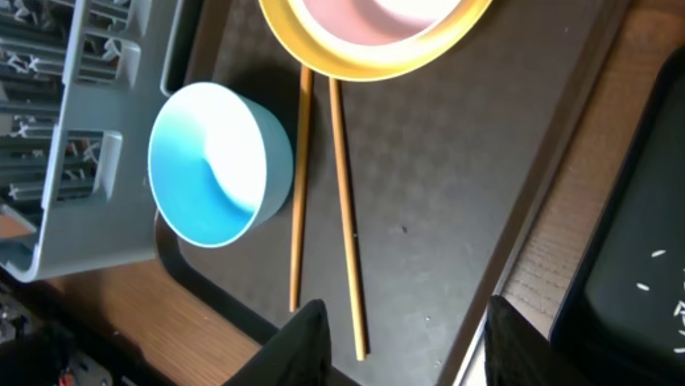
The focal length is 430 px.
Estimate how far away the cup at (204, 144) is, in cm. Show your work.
Physical size ~ 11.7 cm
Edges: (173, 95), (257, 225)
Size in the image = sqrt((257 - 173)**2 + (225 - 95)**2) = 155 px
Distance from the camera = focal length * physical size / size in the image = 430 * 11.7 / 155 = 32.5 cm
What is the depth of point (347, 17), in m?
0.279
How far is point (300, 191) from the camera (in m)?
0.328
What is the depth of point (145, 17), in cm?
31.4
